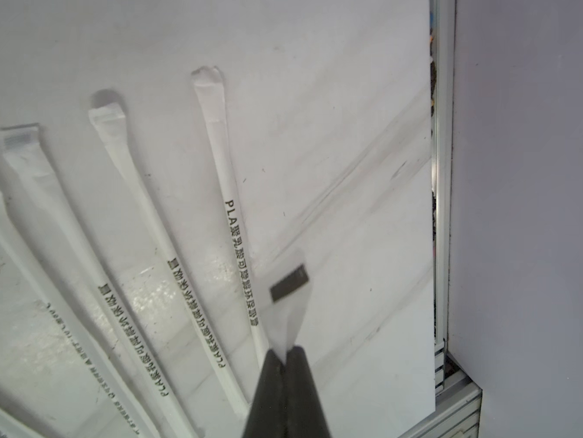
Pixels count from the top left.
[INFO] point column 533, row 104 distance to camera: 207 millimeters
[INFO] which farther point column 152, row 263 vs point column 522, row 238: point column 522, row 238
[INFO] nearer of point column 9, row 204 and point column 100, row 347: point column 9, row 204
[INFO] point column 109, row 422 distance to camera: 198 millimeters
[INFO] point column 171, row 420 z distance from camera: 216 millimeters
